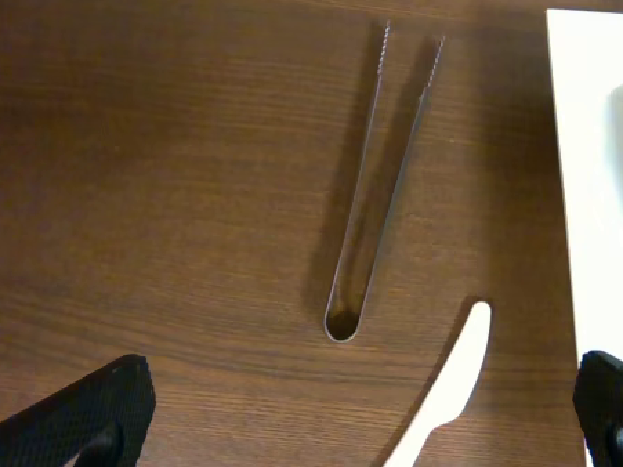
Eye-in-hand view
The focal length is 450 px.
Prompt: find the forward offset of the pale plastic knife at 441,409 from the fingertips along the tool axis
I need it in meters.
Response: 0.123 meters

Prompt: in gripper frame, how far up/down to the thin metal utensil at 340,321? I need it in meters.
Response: Down by 0.111 meters

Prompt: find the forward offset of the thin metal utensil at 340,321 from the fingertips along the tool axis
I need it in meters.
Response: 0.157 meters

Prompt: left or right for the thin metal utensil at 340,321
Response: Left

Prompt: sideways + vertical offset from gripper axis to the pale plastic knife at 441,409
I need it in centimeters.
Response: Right by 4.5 centimeters, down by 15.2 centimeters

